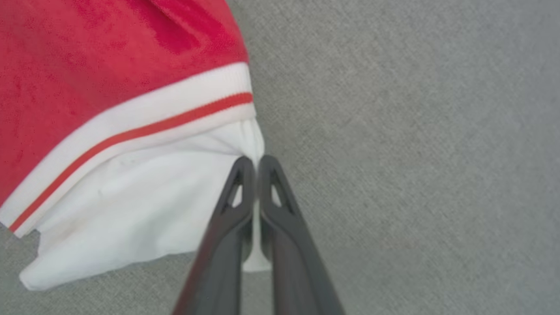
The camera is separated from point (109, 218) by 0.133 m.
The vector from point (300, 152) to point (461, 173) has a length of 0.115 m.
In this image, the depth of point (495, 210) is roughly 0.233 m.
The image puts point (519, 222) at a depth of 0.240 m.
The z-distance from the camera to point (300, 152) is 0.193 m.
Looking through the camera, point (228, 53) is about 0.149 m away.
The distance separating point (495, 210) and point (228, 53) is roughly 0.213 m.
